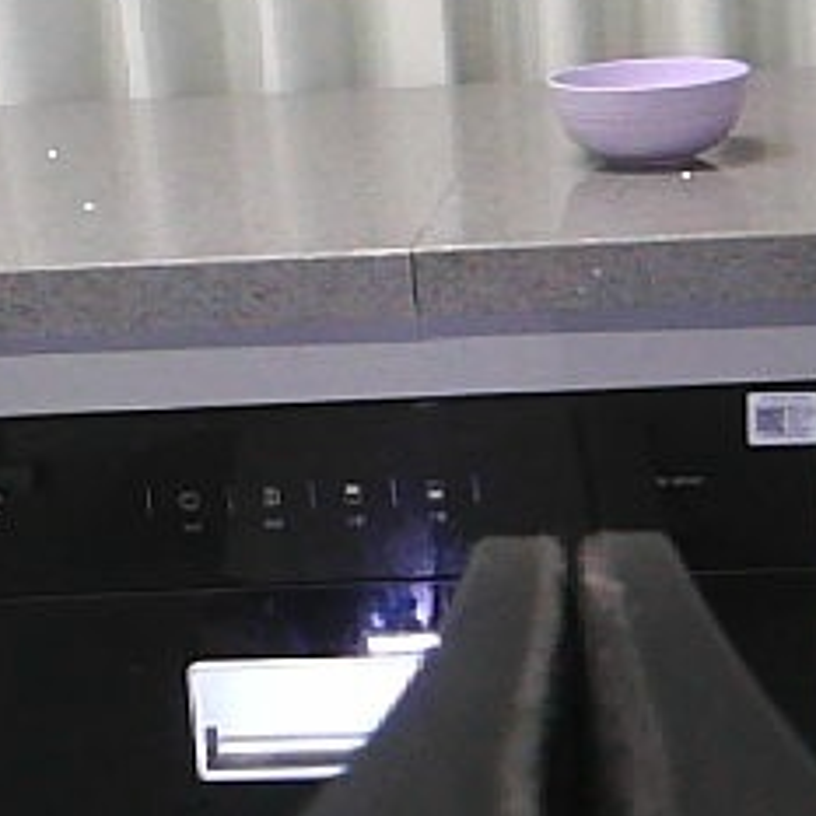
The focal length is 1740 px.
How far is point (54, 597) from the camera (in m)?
1.012
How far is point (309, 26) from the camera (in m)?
1.582
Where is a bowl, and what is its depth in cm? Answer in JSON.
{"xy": [642, 110], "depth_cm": 107.8}
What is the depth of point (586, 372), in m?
0.962
